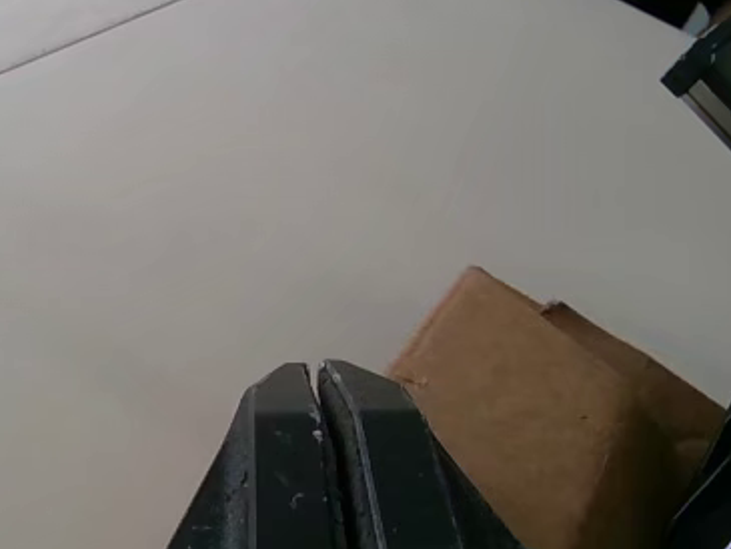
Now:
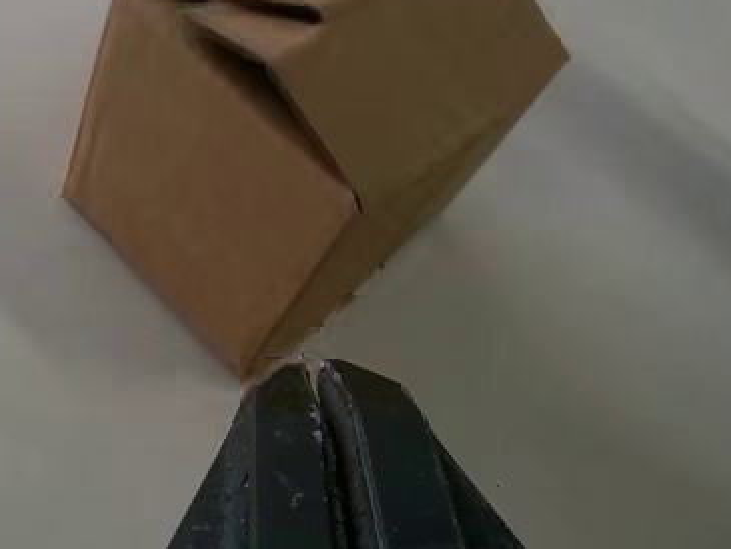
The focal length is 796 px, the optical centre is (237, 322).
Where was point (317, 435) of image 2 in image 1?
on the gripper
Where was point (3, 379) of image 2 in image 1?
out of view
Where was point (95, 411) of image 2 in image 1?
out of view
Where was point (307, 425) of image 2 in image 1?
on the gripper
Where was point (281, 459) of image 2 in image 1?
on the gripper
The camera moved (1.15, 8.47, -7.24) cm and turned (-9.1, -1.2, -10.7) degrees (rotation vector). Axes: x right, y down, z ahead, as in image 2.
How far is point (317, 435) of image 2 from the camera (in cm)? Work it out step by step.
Same point in image 1: it moves with the camera, so can't triangulate
Depth by eye ≈ 7.4 cm
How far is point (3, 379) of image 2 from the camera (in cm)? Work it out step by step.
Same point in image 1: out of view, so can't triangulate
Depth by eye ≈ 16.8 cm
